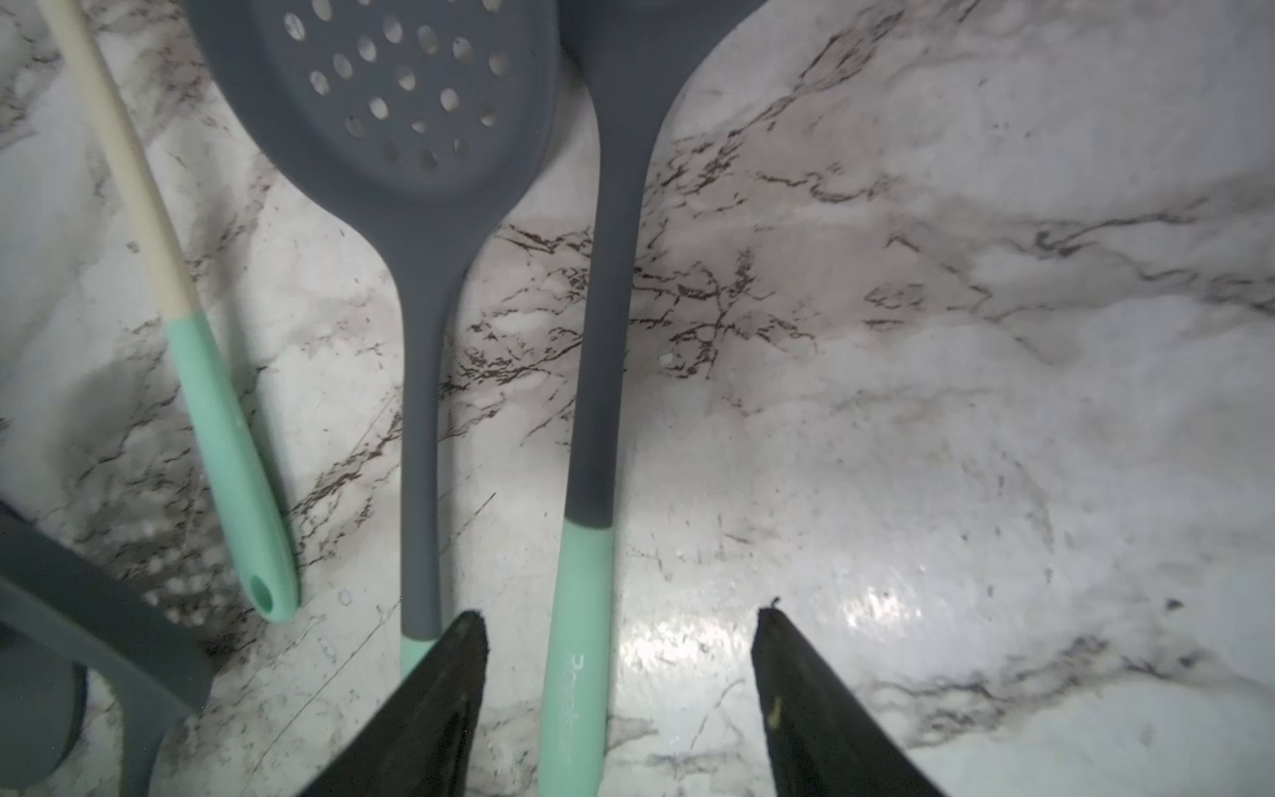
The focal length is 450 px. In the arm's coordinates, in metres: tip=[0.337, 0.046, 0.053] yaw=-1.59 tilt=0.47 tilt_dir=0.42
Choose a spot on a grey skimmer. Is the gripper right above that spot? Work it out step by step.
Grey skimmer: at (423, 293)
Going straight down, the gripper lands at: (655, 553)
Error right in the image ≈ -0.070 m
Error up in the image ≈ 0.075 m
Image right, in the arm's axes = (cos(yaw), sin(yaw)) = (cos(-1.59), sin(-1.59)) = (-0.019, -1.000)
Image up, in the arm's axes = (-sin(yaw), cos(yaw)) = (1.000, -0.019)
Move = error right × image right + error up × image up = -0.070 × (-0.019, -1.000) + 0.075 × (1.000, -0.019) = (0.076, 0.069) m
Goal = tip + move = (0.337, 0.046) + (0.076, 0.069) = (0.413, 0.115) m
Distance to move = √(0.076² + 0.069²) = 0.103 m
Lined up (within 0.02 m)? 0.103 ≥ 0.02, so no
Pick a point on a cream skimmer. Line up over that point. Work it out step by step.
Cream skimmer: at (227, 448)
Going straight down, the gripper lands at: (655, 553)
Error right in the image ≈ -0.152 m
Error up in the image ≈ 0.026 m
Image right, in the arm's axes = (cos(yaw), sin(yaw)) = (cos(-1.59), sin(-1.59)) = (-0.019, -1.000)
Image up, in the arm's axes = (-sin(yaw), cos(yaw)) = (1.000, -0.019)
Move = error right × image right + error up × image up = -0.152 × (-0.019, -1.000) + 0.026 × (1.000, -0.019) = (0.029, 0.152) m
Goal = tip + move = (0.337, 0.046) + (0.029, 0.152) = (0.366, 0.198) m
Distance to move = √(0.029² + 0.152²) = 0.155 m
Lined up before moving (within 0.02 m)? 0.155 ≥ 0.02, so no
